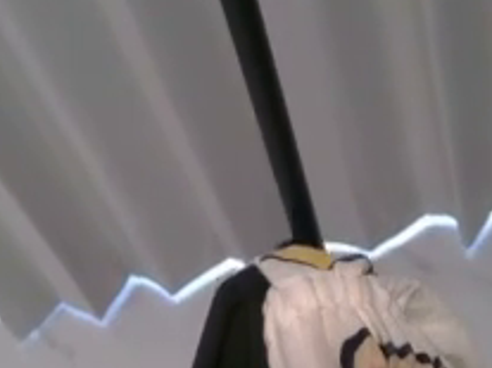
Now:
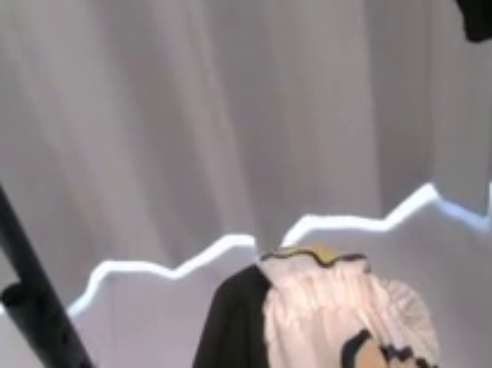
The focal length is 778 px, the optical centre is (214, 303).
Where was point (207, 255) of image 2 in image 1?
[404, 235]
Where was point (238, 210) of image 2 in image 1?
[443, 190]
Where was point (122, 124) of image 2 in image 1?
[329, 101]
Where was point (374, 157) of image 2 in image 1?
out of view
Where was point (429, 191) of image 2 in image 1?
out of view
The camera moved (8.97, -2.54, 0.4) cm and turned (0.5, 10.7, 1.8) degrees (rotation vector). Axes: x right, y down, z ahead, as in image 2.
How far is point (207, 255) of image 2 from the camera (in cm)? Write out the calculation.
Same point in image 1: (404, 235)
Lens distortion: small
Without the rotation = (404, 235) rotated by (-0.5, -10.7, -1.8) degrees = (253, 240)
Parallax in x = 253 - 207 = 46 px
Pixels from centre = 253 - 214 = 39 px
Depth = (focal length * move right - pixels from centre * move ahead) / parallax = (778 * 8.97 - 39 * 0.4) / 46 = (6978.66 - 15.6) / 46 = 6963.06 / 46 = 151.4 cm
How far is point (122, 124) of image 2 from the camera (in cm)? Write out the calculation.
Same point in image 1: (329, 101)
Lens distortion: small
Without the rotation = (329, 101) rotated by (-0.5, -10.7, -1.8) degrees = (177, 109)
Parallax in x = 177 - 122 = 55 px
Pixels from centre = 177 - 214 = -37 px
Depth = (focal length * move right - pixels from centre * move ahead) / parallax = (778 * 8.97 - (-37) * 0.4) / 55 = (6978.66 - (-14.8)) / 55 = 6993.46 / 55 = 127.2 cm
